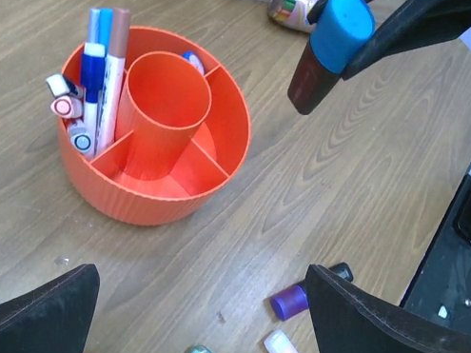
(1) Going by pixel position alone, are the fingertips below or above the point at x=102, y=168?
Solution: below
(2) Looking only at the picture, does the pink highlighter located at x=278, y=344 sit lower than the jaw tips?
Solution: yes
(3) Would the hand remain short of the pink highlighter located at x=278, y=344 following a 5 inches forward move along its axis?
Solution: no
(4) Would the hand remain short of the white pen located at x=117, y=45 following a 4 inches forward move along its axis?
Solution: yes
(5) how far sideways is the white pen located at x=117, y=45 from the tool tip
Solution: left 6.2 centimetres
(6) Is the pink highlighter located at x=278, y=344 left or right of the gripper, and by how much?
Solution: right 6.5 centimetres
